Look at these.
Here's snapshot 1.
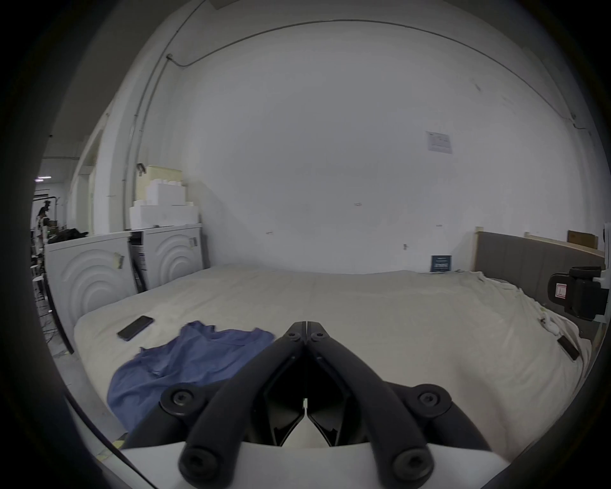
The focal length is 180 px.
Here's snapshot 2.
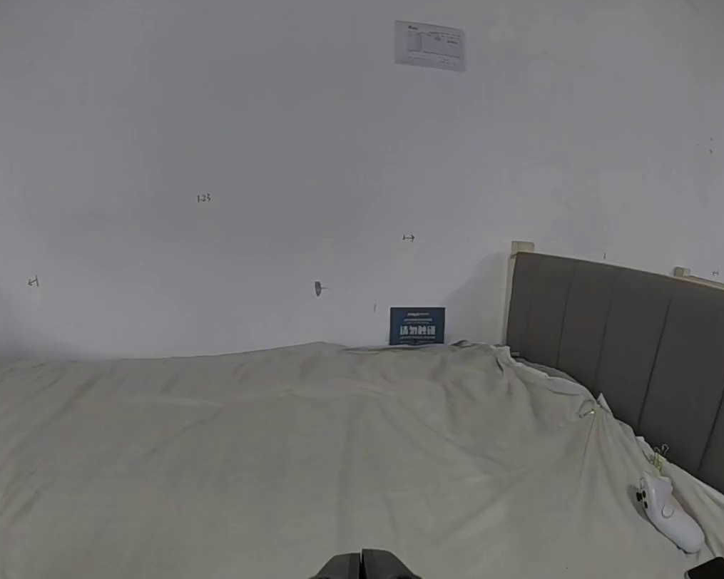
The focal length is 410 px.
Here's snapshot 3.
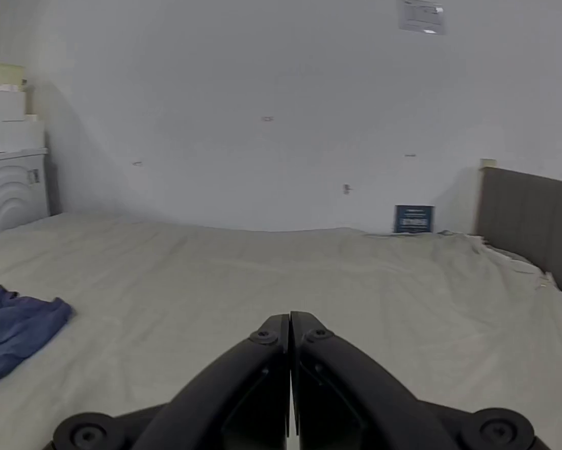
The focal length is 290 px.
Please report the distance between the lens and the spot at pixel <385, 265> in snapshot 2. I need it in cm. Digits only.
123.8

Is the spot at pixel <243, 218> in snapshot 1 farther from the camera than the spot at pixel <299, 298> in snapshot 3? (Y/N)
Y

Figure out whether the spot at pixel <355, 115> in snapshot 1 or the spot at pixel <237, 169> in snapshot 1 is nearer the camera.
spot at pixel <355, 115> in snapshot 1

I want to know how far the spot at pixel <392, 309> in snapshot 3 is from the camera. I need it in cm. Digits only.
60.5

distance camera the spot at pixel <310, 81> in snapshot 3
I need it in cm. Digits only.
108.5

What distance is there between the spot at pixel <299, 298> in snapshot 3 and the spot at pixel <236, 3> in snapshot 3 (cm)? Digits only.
121.8

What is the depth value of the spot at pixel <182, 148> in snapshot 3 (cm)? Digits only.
122.9

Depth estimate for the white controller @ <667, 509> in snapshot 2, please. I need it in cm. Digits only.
36.0

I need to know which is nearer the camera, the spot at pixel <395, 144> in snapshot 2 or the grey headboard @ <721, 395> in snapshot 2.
grey headboard @ <721, 395> in snapshot 2

